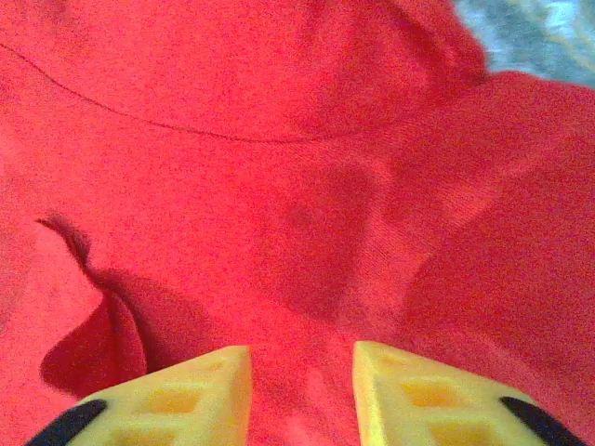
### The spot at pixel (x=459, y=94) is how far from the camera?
around 8.6 centimeters

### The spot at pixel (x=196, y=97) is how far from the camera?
around 12.0 centimeters

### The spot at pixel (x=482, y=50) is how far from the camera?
around 8.3 centimeters

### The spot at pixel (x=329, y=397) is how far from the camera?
around 10.8 centimeters

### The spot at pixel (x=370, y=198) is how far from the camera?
around 9.5 centimeters

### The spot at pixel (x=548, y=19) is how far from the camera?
around 7.8 centimeters

